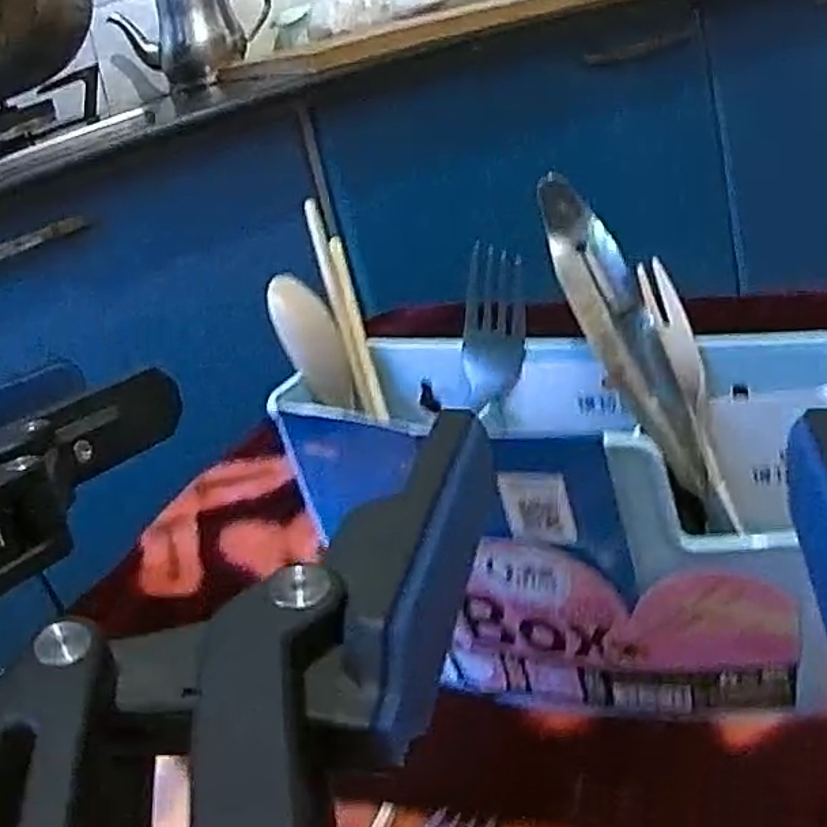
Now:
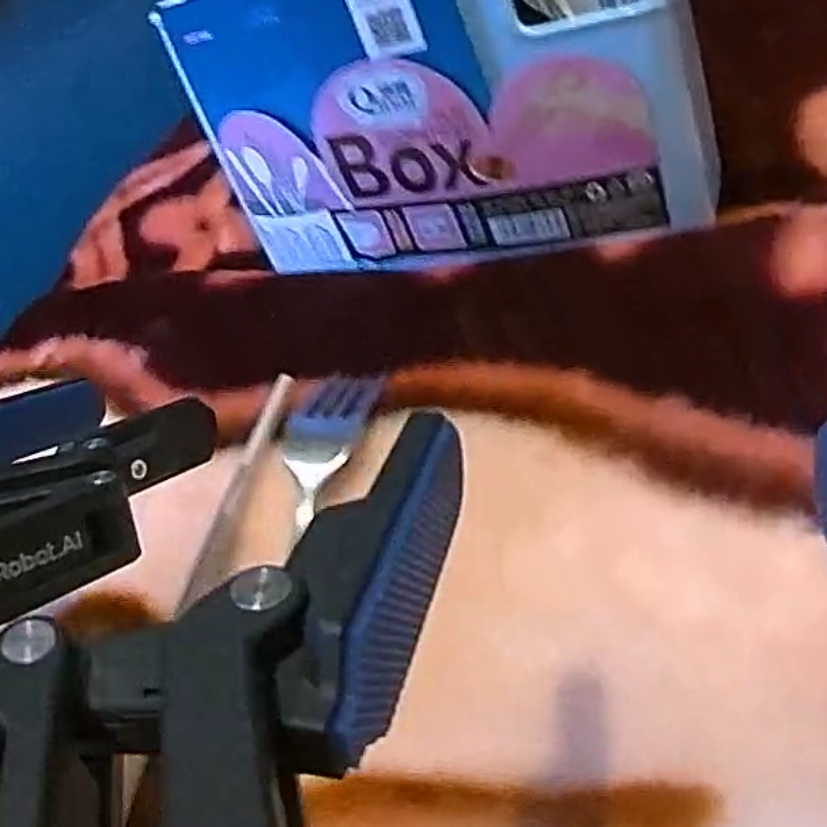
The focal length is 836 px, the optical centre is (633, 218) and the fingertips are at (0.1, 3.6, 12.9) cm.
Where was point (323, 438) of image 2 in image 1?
out of view
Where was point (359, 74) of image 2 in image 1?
[501, 548]
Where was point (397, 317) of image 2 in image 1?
[506, 764]
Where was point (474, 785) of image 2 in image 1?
out of view
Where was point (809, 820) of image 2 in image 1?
out of view
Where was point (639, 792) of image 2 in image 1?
out of view
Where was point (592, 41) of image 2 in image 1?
[750, 563]
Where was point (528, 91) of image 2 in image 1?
[677, 597]
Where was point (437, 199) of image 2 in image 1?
[563, 660]
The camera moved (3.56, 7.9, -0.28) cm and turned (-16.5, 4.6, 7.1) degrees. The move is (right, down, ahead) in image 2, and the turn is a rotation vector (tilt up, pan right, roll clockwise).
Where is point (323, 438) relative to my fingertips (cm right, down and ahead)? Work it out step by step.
Same point in image 1: out of view, so can't triangulate
Depth ~ 22.0 cm
Right of the camera ~ -8.8 cm
Down from the camera ~ 6.3 cm
Offset = (right, down, depth) - fingertips = (-8.8, 6.3, 22.0) - (0.1, 3.6, 12.9) = (-8.9, 2.7, 9.1) cm
Would closing now pinch that exact spot? no
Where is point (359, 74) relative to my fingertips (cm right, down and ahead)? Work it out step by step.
Same point in image 1: (501, 548)
Lens distortion: too large to triangulate
Depth ~ 25.0 cm
Right of the camera ~ -8.6 cm
Down from the camera ~ -4.5 cm
Offset = (right, down, depth) - fingertips = (-8.6, -4.5, 25.0) - (0.1, 3.6, 12.9) = (-8.7, -8.1, 12.1) cm
Would closing now pinch that exact spot? no
